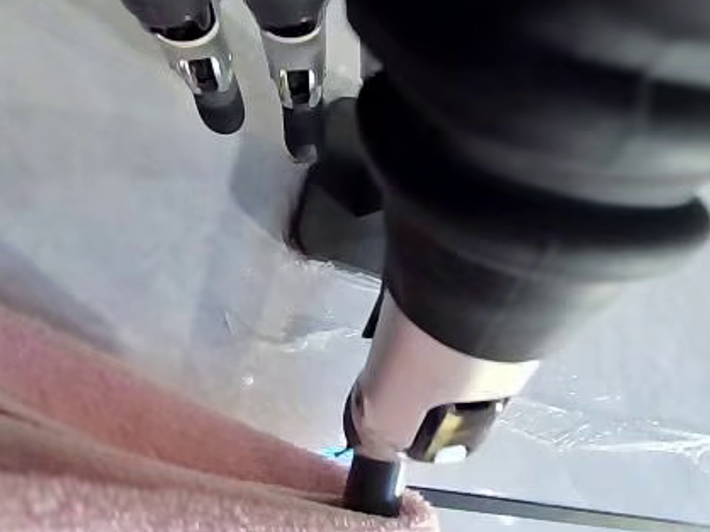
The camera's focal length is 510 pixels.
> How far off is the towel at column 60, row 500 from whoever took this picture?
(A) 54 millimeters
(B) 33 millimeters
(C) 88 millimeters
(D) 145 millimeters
C
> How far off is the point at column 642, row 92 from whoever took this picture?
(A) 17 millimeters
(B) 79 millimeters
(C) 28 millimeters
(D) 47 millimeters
D
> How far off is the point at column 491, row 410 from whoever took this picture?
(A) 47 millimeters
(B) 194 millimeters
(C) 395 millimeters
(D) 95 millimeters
D
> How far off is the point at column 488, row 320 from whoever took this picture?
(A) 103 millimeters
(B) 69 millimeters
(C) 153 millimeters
B
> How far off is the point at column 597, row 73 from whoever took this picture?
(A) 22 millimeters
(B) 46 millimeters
B
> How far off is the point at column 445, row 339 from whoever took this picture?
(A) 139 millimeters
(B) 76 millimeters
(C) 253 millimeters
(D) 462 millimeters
B
